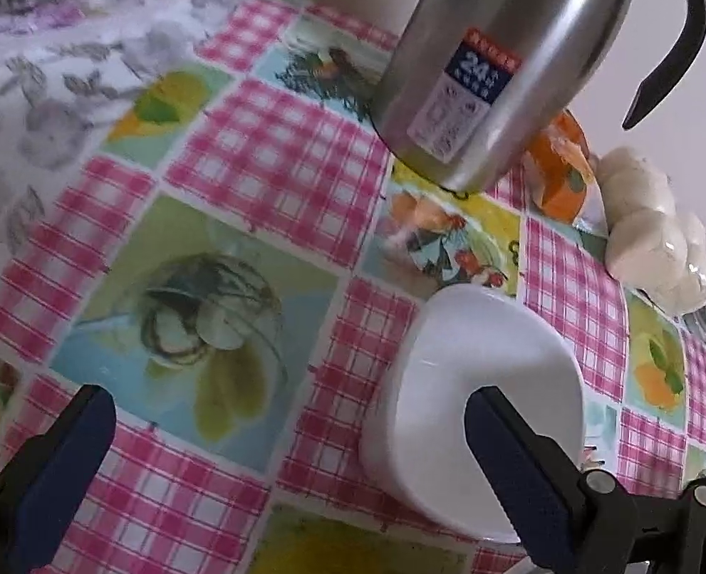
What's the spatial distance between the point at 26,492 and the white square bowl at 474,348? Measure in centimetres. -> Approximately 20.3 cm.
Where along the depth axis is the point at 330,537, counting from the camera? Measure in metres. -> Approximately 0.185 m.
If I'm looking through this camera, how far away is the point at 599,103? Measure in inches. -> Somewhere near 16.4 in.
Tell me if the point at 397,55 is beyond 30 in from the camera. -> no
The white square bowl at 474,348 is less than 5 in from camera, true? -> no
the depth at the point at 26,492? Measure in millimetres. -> 56 mm, roughly.
